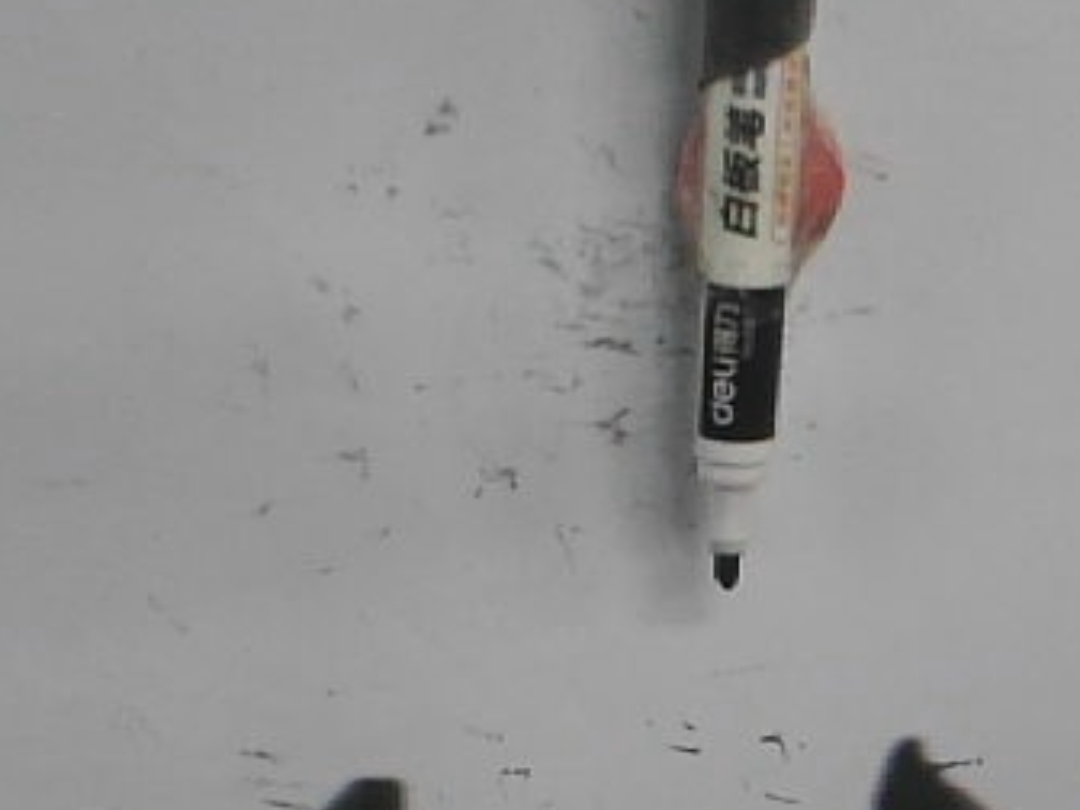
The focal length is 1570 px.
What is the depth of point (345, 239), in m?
0.29
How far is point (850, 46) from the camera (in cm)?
27.7
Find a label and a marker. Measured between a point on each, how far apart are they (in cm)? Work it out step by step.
Label: at (744, 319), depth ~ 25.5 cm
Marker: at (744, 216), depth ~ 24.9 cm
Offset in the image plane ~ 1.5 cm
Depth offset = 25.5 - 24.9 = 0.6 cm
Distance = sqrt(offset in the image plane**2 + depth offset**2) = sqrt(1.5**2 + 0.6**2) = 1.6 cm
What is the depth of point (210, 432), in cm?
30.2
